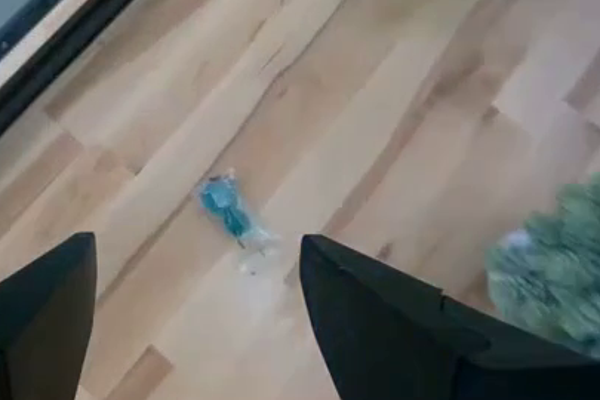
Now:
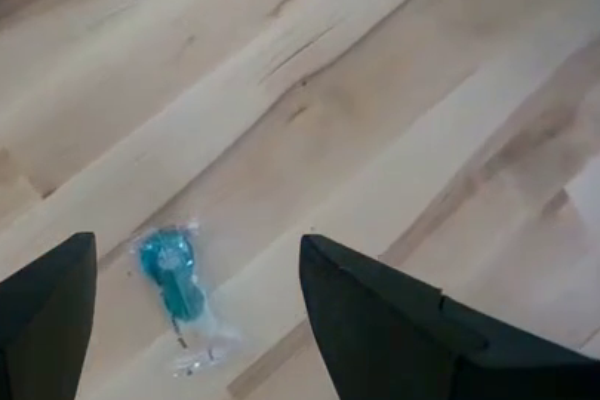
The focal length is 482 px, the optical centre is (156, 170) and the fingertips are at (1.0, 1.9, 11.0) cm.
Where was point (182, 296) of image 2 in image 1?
[236, 218]
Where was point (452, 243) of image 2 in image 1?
[423, 153]
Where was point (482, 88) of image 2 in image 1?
[405, 52]
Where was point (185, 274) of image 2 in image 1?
[234, 205]
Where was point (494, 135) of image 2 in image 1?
[424, 81]
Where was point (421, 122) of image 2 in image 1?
[369, 82]
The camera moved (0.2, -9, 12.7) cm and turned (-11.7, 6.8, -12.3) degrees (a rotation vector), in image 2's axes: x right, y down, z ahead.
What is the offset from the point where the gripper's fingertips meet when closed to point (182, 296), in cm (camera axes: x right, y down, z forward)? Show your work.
In image 1: (236, 218)
Lens distortion: small
Without the rotation = (236, 218) rotated by (11.7, -6.8, 12.3) degrees = (177, 130)
Disparity in y = 130 − 296 = -166 px
Pixels from centre = 130 − 170 = -40 px
Depth = (focal length × move down − pixels from centre × move ahead) / disparity = (482 × (-9) − (-40) × 12.7) / (-166) = (-4338 − (-508)) / (-166) = -3830 / (-166) = 23.1 cm
Right of the camera = (x − centre x) × depth / focal length = (182 − 156) × 23.1 / 482 = 1.2 cm
Down from the camera = (y − centre y) × depth / focal length = (296 − 170) × 23.1 / 482 = 6.0 cm
From the fingertips = (right, down, depth) − fingertips = (1.2, 6.0, 23.1) − (1.0, 1.9, 11.0) = (0.2, 4.1, 12.1) cm
If I closed now, would that point be between the fingertips? no
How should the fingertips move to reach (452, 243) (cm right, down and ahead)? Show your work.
In image 1: (423, 153)
Lens distortion: small
Without the rotation = (423, 153) rotated by (11.7, -6.8, 12.3) degrees = (364, 107)
Disparity in y = 107 − 243 = -136 px
Pixels from centre = 107 − 170 = -63 px
Depth = (focal length × move down − pixels from centre × move ahead) / disparity = (482 × (-9) − (-63) × 12.7) / (-136) = (-4338 − (-800.1)) / (-136) = -3537.9 / (-136) = 26.0 cm
Right of the camera ≈ 16.2 cm
Down from the camera ≈ 4.0 cm
From the fingertips = (right, down, depth) − fingertips = (16.2, 4.0, 26.0) − (1.0, 1.9, 11.0) = (15.2, 2.1, 15.0) cm
If I closed now, would that point be between the fingertips? no
